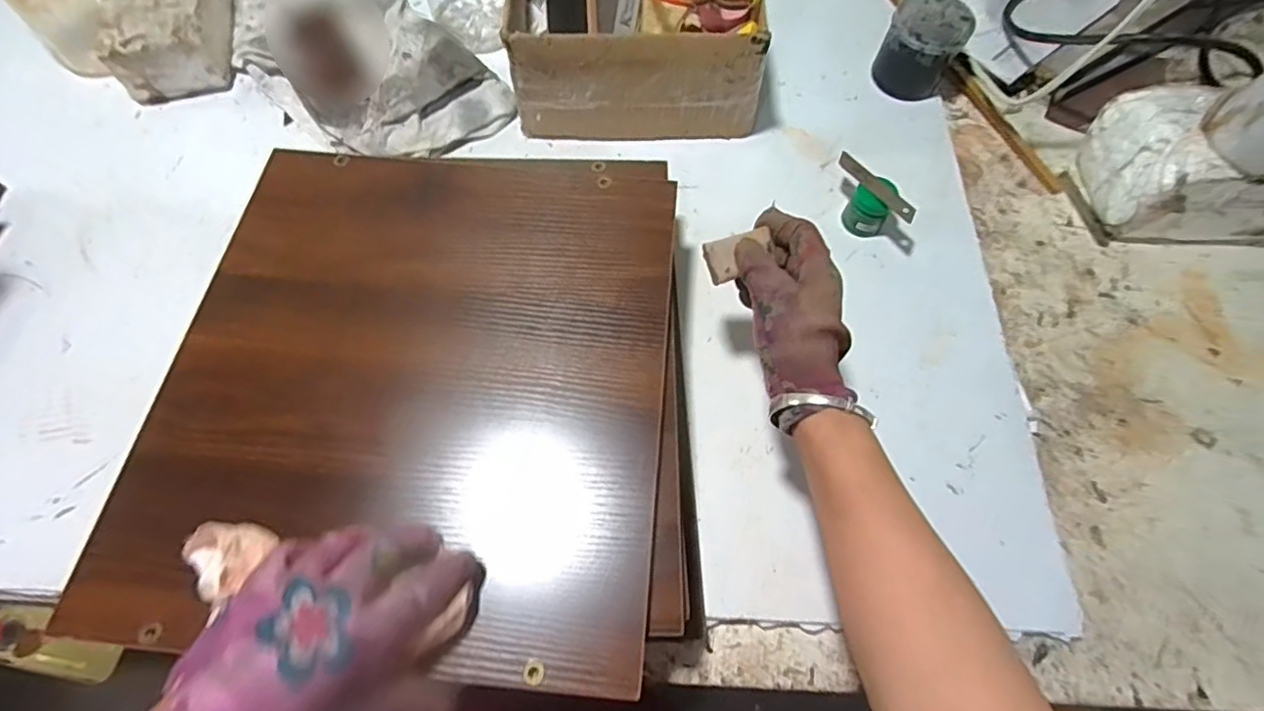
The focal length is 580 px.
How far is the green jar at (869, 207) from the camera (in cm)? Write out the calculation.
Edges: (880, 179), (879, 234)
Actual size: about 5.4 cm
Size in the image = sqrt((880 - 879)^2 + (234 - 179)^2) = 55 px
Depth = focal length * actual size / size in the image = 580 * 5.4 / 55 = 56.9 cm
